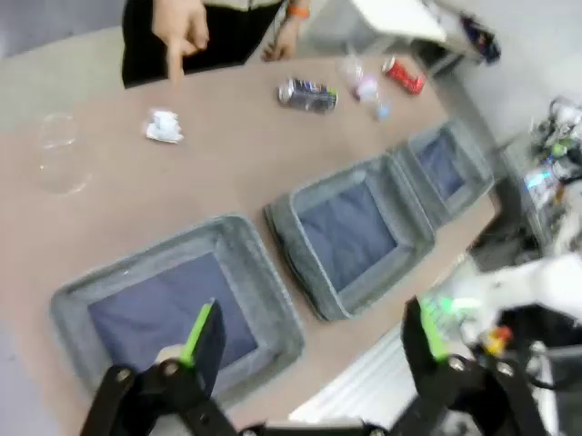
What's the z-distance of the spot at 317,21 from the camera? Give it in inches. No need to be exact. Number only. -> 81
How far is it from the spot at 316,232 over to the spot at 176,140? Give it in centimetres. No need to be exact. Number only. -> 28
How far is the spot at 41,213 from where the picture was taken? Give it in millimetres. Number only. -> 372
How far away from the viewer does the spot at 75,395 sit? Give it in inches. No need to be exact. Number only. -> 13
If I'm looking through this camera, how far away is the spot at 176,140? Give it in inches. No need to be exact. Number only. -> 19
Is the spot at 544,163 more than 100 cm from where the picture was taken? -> yes
